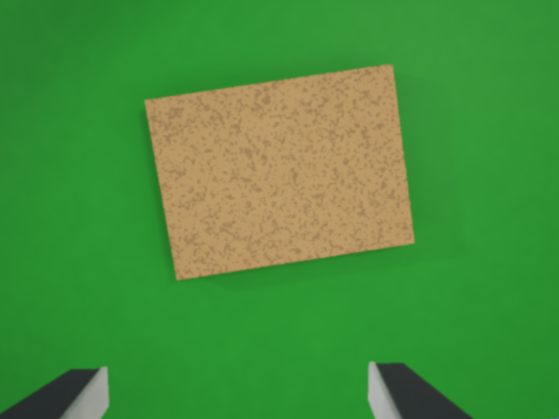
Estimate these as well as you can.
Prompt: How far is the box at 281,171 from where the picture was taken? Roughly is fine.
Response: about 40 cm

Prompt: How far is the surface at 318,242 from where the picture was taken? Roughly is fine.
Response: about 41 cm

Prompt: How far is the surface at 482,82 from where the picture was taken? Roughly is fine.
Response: about 42 cm

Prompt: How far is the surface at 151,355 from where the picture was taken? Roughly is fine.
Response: about 45 cm

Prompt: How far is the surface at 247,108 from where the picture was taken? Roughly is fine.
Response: about 40 cm

